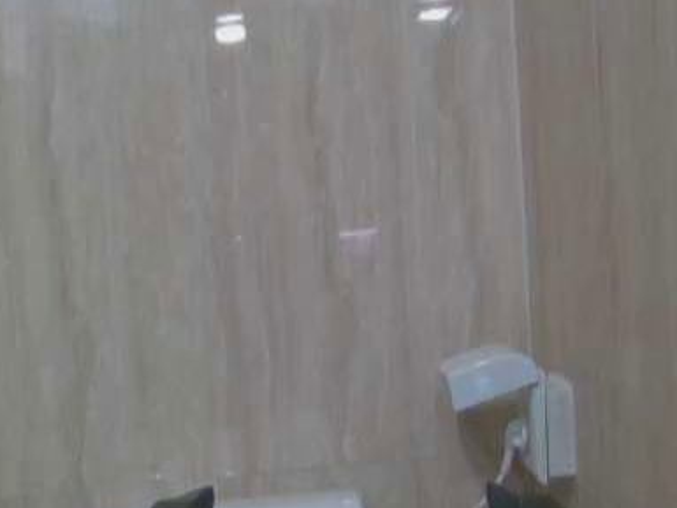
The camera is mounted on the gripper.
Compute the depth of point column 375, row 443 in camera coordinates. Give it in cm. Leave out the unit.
83.3

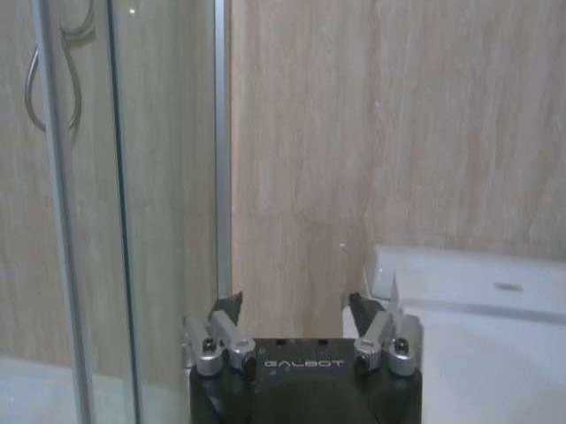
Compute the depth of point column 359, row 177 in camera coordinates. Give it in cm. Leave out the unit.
72.9

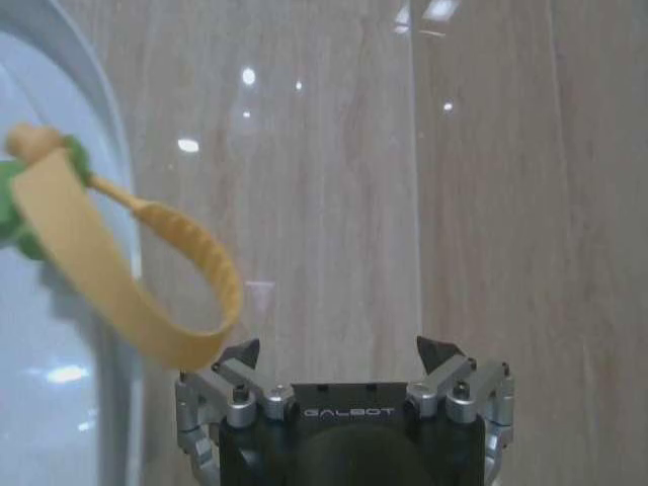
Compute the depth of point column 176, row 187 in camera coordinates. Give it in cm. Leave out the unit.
42.5

